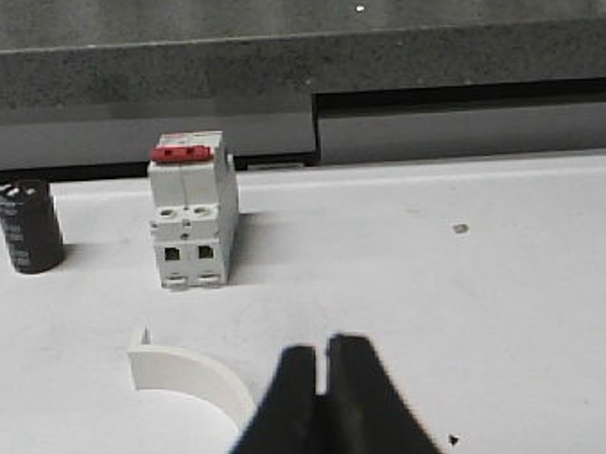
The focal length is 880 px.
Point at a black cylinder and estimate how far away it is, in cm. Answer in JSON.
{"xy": [25, 207], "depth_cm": 48.4}
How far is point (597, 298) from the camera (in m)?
0.441
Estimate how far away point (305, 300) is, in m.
0.460
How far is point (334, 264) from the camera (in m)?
0.487
